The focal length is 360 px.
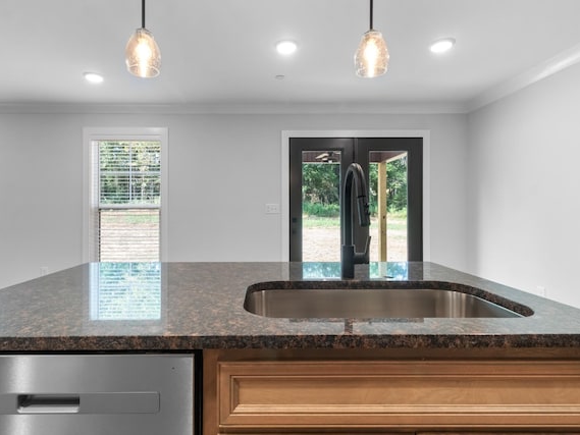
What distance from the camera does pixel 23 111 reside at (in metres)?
4.10

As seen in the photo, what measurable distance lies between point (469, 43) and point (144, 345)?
9.90 ft

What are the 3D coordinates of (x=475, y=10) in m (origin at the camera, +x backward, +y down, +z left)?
(-2.28, -1.28, -1.14)

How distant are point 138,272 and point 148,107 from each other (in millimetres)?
3207

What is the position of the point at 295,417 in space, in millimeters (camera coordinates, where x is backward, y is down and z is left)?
(-747, 411, -10)

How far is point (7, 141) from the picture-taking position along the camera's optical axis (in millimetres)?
4109

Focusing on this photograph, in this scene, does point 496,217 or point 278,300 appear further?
point 496,217

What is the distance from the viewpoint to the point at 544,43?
276cm

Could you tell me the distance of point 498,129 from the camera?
150 inches

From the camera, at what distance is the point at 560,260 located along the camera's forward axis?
3087 millimetres

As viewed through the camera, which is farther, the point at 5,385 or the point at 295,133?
the point at 295,133

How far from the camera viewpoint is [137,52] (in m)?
1.41

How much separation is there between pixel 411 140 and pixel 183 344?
417 centimetres

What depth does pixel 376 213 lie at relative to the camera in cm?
441

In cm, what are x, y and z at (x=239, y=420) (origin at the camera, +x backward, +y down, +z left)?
(-74, 42, 11)

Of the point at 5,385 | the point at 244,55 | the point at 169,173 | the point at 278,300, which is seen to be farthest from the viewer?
the point at 169,173

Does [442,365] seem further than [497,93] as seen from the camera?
No

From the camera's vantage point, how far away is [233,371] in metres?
0.74

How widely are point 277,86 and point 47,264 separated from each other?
340cm

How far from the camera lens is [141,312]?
90cm

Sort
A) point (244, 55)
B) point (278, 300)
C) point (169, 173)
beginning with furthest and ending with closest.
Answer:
point (169, 173) → point (244, 55) → point (278, 300)

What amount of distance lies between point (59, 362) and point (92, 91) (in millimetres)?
3727

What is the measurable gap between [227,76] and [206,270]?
93.1 inches
